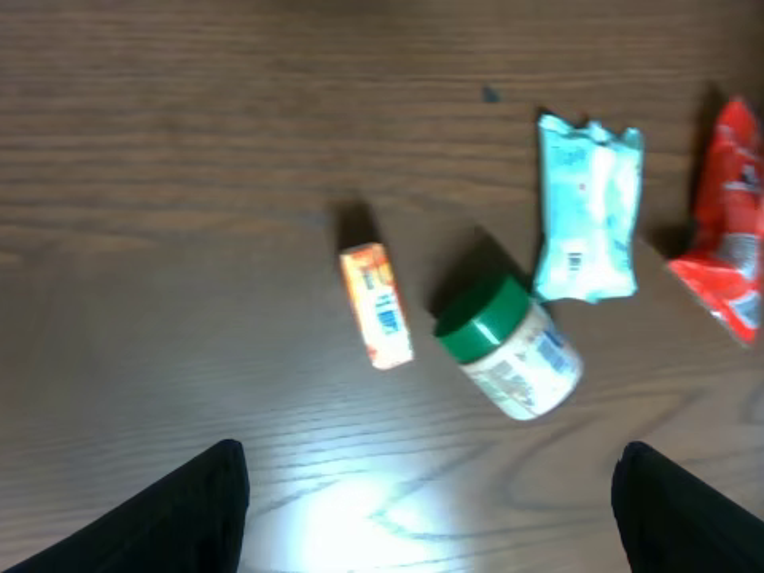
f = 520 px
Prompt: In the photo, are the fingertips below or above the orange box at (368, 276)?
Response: below

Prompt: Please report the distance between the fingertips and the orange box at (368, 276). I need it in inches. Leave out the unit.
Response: 8.6

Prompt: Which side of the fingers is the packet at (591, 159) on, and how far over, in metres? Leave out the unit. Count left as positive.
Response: -0.117

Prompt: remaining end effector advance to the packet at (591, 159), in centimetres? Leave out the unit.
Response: 30.1

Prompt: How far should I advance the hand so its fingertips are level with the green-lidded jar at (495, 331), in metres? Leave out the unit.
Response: 0.202

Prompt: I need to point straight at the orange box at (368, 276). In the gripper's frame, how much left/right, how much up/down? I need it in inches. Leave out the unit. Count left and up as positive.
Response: [1.4, -2.3]

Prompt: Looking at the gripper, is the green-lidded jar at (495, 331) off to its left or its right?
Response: right

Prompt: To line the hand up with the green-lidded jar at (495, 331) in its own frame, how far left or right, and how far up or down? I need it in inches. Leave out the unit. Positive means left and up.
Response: [-1.7, -3.6]

